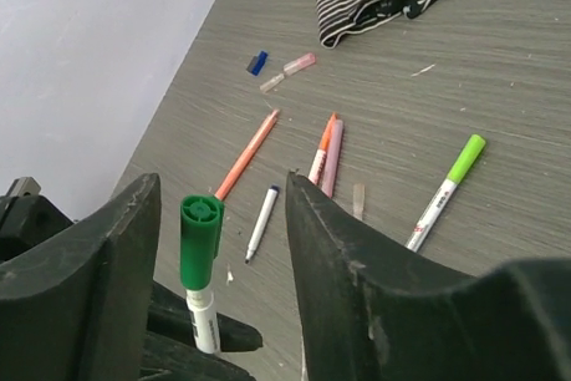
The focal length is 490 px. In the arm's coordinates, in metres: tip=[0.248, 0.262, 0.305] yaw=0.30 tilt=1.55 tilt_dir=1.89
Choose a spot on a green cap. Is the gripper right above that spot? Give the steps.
Green cap: pixel (200, 211)
Going straight down, the gripper lands at: (523, 352)
Gap right in the image ≈ -0.002 m
Gap up in the image ≈ -0.012 m (as if seen from straight overhead; perspective puts the point's pixel above the landing spot)
Image right, in the arm's axes = (cos(yaw), sin(yaw)) = (cos(0.30), sin(0.30)) = (0.955, 0.296)
Image up, in the arm's axes = (-sin(yaw), cos(yaw)) = (-0.296, 0.955)
Move = gap right × image right + gap up × image up = -0.002 × (0.955, 0.296) + (-0.012) × (-0.296, 0.955) = (0.002, -0.012) m
Target = tip + move = (0.248, 0.262) + (0.002, -0.012) = (0.250, 0.250) m
Distance to move = √(0.002² + (-0.012)²) = 0.012 m
Lined up (within 0.02 m)? 0.012 < 0.02, so yes
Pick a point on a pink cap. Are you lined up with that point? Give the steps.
Pink cap: pixel (305, 60)
Going straight down, the gripper lands at: (523, 352)
Gap right in the image ≈ -0.119 m
Gap up in the image ≈ 0.337 m
Image right, in the arm's axes = (cos(yaw), sin(yaw)) = (cos(0.30), sin(0.30)) = (0.955, 0.296)
Image up, in the arm's axes = (-sin(yaw), cos(yaw)) = (-0.296, 0.955)
Move = gap right × image right + gap up × image up = -0.119 × (0.955, 0.296) + 0.337 × (-0.296, 0.955) = (-0.213, 0.287) m
Target = tip + move = (0.248, 0.262) + (-0.213, 0.287) = (0.035, 0.549) m
Distance to move = √((-0.213)² + 0.287²) = 0.357 m
Lined up (within 0.02 m)? 0.357 ≥ 0.02, so no
